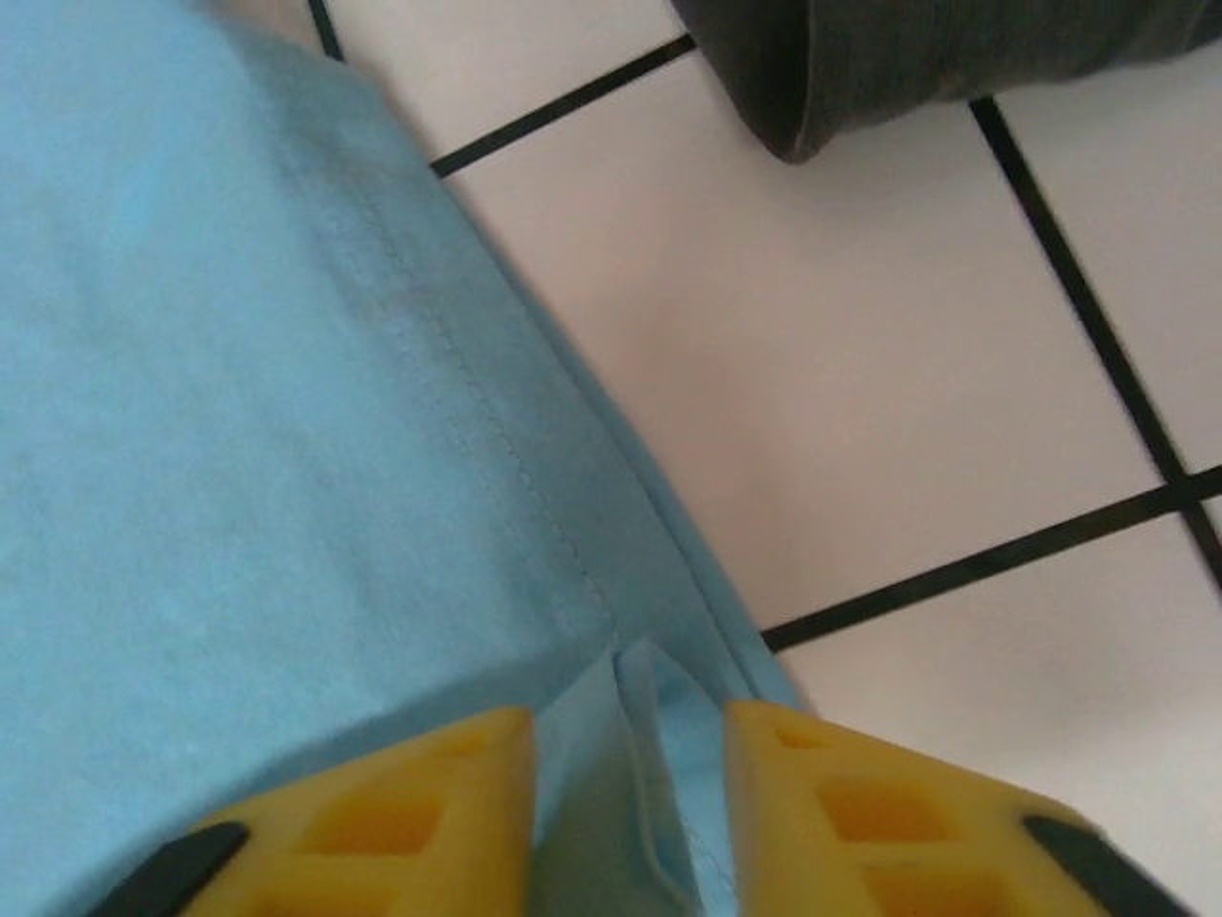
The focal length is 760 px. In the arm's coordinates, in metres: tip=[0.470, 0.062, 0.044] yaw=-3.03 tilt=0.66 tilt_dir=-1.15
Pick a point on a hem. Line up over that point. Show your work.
Hem: at (631, 736)
Spot straight below the gripper: (639, 734)
Offset right in the picture: about -0.001 m
Offset up in the picture: about -0.001 m
Picture right, in the arm's axes = (cos(yaw), sin(yaw)) = (cos(-3.03), sin(-3.03)) = (-0.994, -0.111)
Picture up, in the arm's axes = (-sin(yaw), cos(yaw)) = (0.111, -0.994)
Move = offset right * picture right + offset up * picture up = -0.001 * (-0.994, -0.111) + (-0.001) * (0.111, -0.994) = (0.001, 0.001) m
Goal = tip + move = (0.470, 0.062) + (0.001, 0.001) = (0.471, 0.063) m
Distance to move = sqrt(0.001^2 + 0.001^2) = 0.001 m
Lined up already (within 0.02 m)? 0.001 < 0.02, so yes
